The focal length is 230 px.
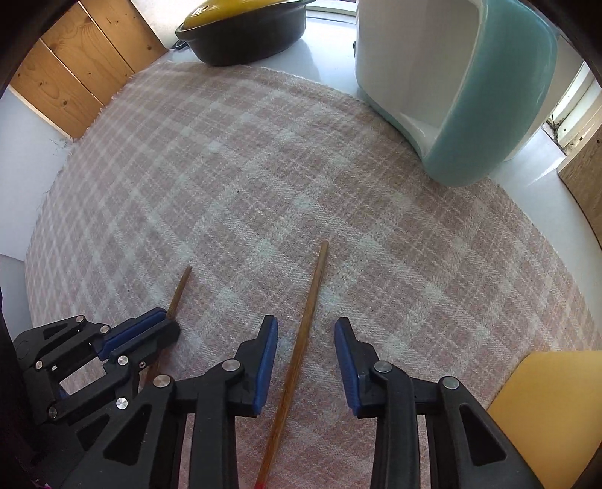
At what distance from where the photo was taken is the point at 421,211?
0.133 metres

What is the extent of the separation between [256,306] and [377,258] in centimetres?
7.7

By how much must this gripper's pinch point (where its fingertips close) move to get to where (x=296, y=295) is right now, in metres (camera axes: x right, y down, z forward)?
(-0.005, -0.017, 0.005)

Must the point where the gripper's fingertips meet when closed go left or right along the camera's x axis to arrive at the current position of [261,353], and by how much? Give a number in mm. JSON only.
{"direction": "left", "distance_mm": 19}

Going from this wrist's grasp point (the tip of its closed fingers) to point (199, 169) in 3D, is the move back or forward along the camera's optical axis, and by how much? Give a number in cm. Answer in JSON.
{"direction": "forward", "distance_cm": 3.3}

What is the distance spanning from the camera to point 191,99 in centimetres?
18.8

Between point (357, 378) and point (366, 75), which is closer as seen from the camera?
point (357, 378)

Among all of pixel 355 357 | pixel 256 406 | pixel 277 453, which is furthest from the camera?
pixel 277 453

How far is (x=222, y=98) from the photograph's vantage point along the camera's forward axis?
0.180 m

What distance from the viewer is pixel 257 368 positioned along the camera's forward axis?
80 millimetres

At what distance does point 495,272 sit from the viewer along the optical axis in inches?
4.66

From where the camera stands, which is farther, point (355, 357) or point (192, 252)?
point (192, 252)

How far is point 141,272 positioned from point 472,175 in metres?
0.229

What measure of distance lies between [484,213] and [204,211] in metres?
0.204

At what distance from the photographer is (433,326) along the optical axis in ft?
0.392

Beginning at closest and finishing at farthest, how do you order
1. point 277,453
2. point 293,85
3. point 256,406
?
point 256,406
point 277,453
point 293,85

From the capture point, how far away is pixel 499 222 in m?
0.124

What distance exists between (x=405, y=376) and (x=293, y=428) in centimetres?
8.9

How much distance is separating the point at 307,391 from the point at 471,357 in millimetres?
108

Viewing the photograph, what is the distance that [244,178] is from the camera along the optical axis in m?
0.154

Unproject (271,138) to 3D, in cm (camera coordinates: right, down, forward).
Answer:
(-2.4, -9.5, 15.9)

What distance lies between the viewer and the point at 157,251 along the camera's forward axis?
0.153 metres

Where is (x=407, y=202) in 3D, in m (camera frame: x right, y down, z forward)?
(0.068, -0.039, 0.136)

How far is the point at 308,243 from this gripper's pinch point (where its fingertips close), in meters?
0.048

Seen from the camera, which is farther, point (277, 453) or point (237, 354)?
point (277, 453)

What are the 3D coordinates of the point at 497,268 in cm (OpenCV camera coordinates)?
(13.5, 0.5, 11.8)

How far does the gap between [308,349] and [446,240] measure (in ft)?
0.360
